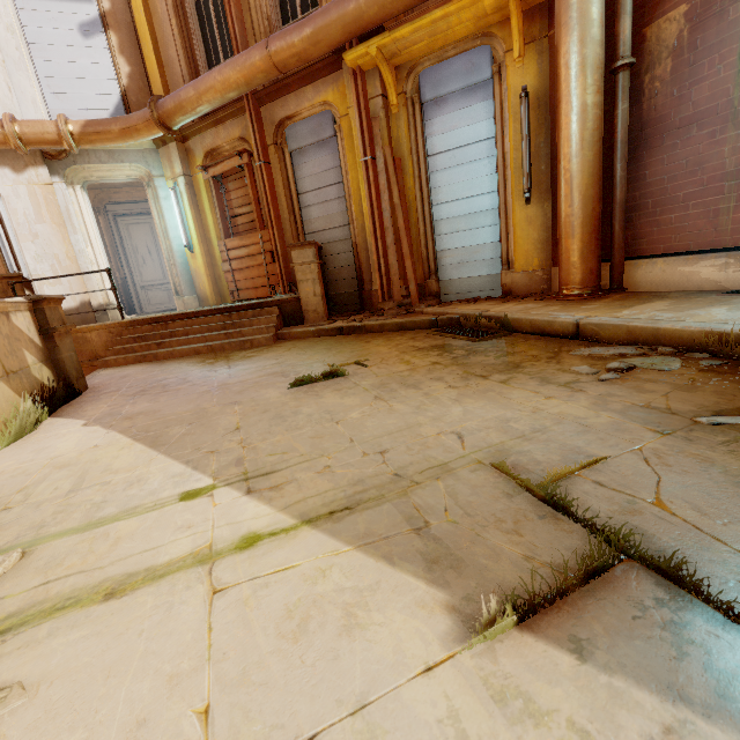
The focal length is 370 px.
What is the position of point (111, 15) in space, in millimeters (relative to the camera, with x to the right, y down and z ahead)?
(-5795, -7947, 8297)

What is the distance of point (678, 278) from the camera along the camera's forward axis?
4562 millimetres

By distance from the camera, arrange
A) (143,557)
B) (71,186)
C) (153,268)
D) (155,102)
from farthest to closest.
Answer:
(153,268)
(71,186)
(155,102)
(143,557)

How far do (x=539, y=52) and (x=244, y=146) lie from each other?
608 cm

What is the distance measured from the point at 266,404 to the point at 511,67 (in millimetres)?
6229

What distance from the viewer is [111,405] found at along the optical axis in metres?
3.74

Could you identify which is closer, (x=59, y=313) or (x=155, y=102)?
(x=59, y=313)

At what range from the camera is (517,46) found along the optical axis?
5.36 m

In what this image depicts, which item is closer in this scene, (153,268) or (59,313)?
(59,313)

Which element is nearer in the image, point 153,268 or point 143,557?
point 143,557

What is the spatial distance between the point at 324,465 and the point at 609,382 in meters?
1.96

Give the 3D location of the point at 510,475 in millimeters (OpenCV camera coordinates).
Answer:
(595, 448, 1566)

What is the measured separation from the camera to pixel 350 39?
5.79 meters

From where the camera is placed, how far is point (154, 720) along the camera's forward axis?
0.85 m

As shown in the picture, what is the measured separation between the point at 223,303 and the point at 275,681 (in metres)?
9.91

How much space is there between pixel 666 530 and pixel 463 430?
100 centimetres

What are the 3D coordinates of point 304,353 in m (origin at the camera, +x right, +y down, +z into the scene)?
(-0.89, -0.23, 5.04)

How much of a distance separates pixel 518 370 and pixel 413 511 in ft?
6.32

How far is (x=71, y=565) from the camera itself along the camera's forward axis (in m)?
1.41

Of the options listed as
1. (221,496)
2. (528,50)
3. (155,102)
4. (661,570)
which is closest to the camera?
(661,570)

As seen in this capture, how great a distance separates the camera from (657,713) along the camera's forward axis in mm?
730

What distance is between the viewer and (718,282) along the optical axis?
4.21 metres

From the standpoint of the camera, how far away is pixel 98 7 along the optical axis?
27.0 ft
